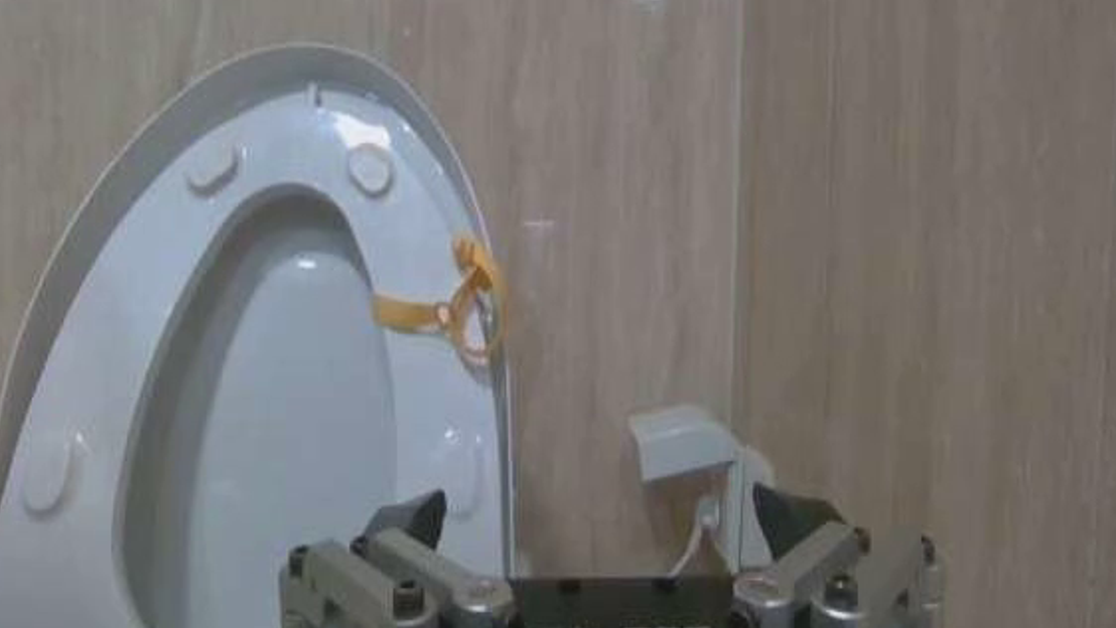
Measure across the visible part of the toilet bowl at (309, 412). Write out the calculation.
Physical size ≈ 35.5 cm
Opposite edges: (0, 412), (507, 412)
Apparent size = 507 - 0 = 507 px
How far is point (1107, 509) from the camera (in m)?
0.32
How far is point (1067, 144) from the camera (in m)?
0.36
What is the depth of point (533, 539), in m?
0.83
